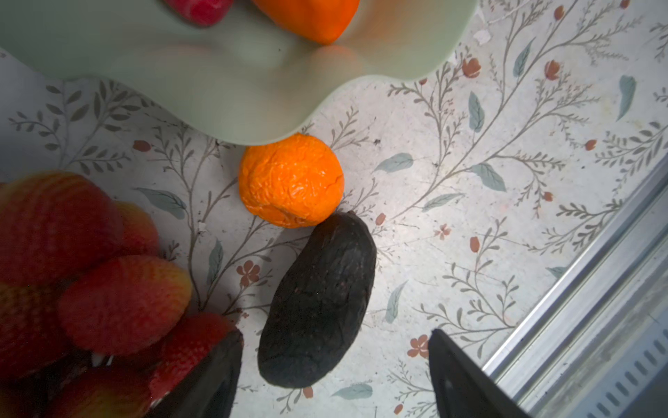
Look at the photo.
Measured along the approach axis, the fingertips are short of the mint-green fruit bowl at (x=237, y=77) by 62mm.
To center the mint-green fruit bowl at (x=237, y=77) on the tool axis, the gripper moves 43mm to the left and 90mm up.
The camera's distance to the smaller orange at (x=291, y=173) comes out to 99mm.
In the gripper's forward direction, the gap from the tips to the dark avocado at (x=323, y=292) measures 22mm.
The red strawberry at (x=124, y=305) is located 78mm from the end effector's fingertips.
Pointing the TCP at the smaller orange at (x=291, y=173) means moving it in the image up.
